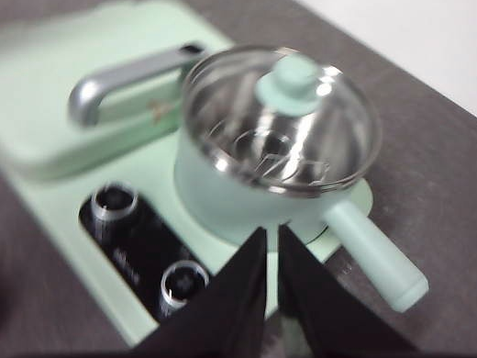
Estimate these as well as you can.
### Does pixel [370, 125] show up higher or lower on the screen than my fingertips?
Higher.

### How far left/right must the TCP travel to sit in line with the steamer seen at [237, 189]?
Left: 2.4 centimetres.

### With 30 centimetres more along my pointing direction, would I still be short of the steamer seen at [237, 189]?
No.

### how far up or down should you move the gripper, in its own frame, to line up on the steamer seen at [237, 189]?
Down: 6.4 centimetres.

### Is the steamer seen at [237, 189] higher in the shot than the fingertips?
Yes.

